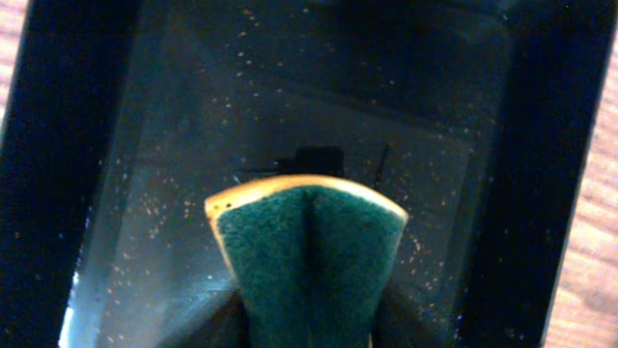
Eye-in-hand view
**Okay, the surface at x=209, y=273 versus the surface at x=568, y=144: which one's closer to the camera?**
surface at x=568, y=144

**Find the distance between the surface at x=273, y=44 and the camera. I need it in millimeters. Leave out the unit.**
141

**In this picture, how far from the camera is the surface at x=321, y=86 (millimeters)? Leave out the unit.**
141

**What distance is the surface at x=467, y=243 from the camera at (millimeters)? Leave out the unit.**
144

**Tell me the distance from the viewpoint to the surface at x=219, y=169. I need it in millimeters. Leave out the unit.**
141

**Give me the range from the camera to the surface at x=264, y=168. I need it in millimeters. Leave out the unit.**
141

